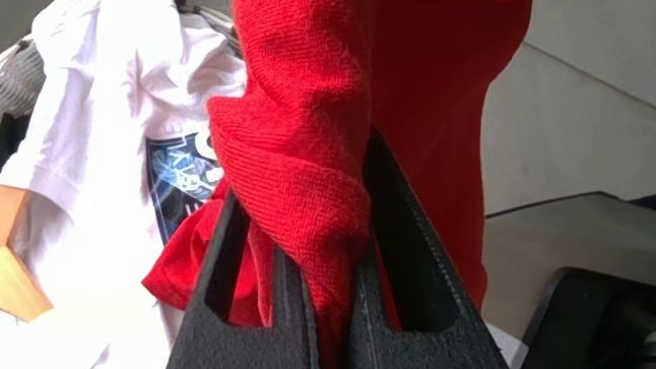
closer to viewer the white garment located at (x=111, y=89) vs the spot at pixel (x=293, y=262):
the spot at pixel (x=293, y=262)
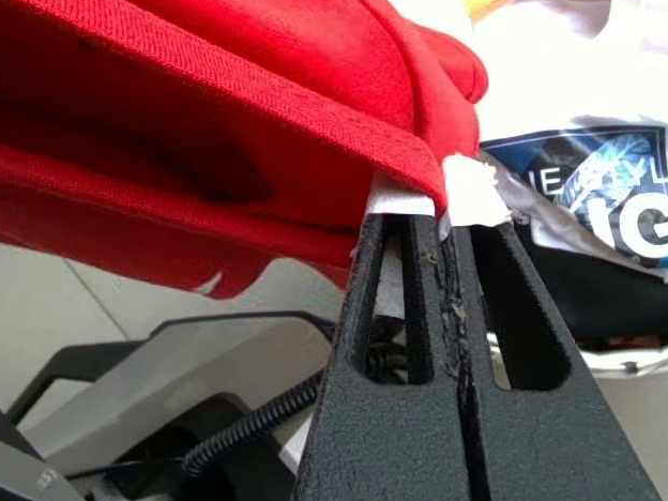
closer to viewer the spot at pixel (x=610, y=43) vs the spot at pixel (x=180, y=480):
the spot at pixel (x=610, y=43)
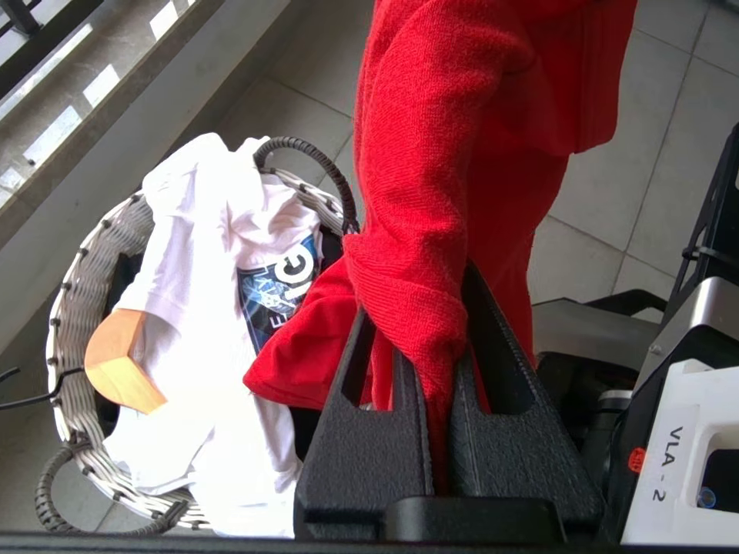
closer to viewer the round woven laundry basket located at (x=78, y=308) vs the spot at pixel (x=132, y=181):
the round woven laundry basket located at (x=78, y=308)
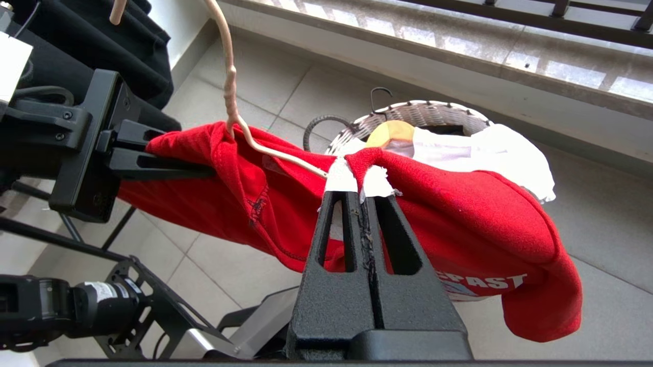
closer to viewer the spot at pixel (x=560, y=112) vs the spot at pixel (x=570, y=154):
the spot at pixel (x=560, y=112)
